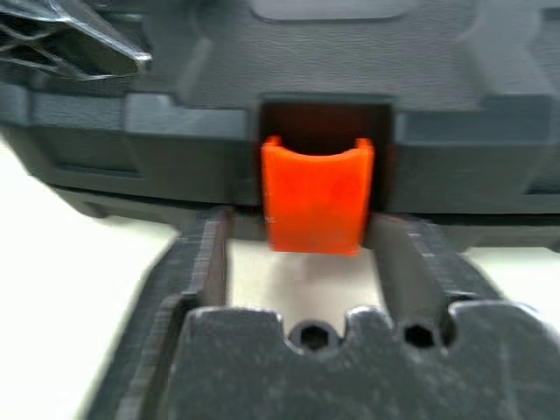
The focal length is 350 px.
### Say the depth of the spot at pixel (x=360, y=217). Use centimetres.
Approximately 9.8 cm.

### Looking at this photo, what's the depth of the spot at pixel (x=236, y=212), in centimetres?
The depth is 11.7 cm.

### Quick sanity check: the spot at pixel (x=265, y=253) more than 9.2 cm out from the camera?
yes

### Where along the depth axis is the spot at pixel (x=218, y=70), counting from the camera, in centimetres?
10.3 cm.

### How much distance separates the camera from the spot at pixel (x=415, y=261), in centimetres?
About 7.5 cm.

